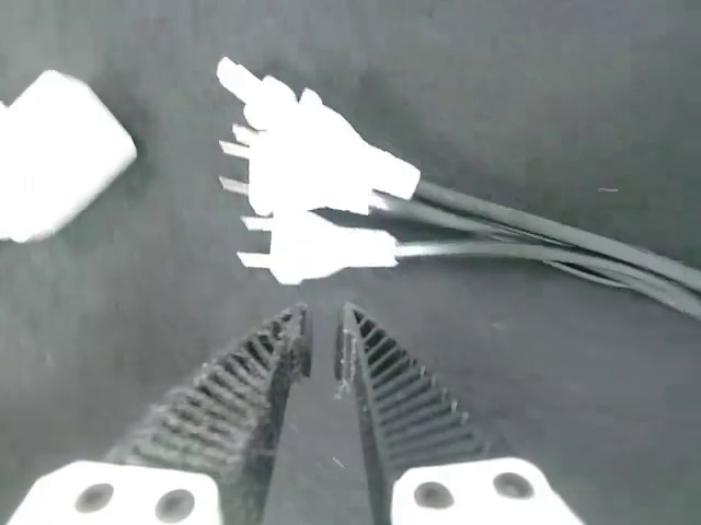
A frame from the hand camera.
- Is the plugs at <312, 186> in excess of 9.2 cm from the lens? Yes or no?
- yes
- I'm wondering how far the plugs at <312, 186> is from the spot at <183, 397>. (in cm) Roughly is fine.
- Going straight from the spot at <183, 397> to the plugs at <312, 186> covers 8 cm.
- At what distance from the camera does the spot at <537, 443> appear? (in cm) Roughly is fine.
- In this image, the depth of the spot at <537, 443> is roughly 18 cm.
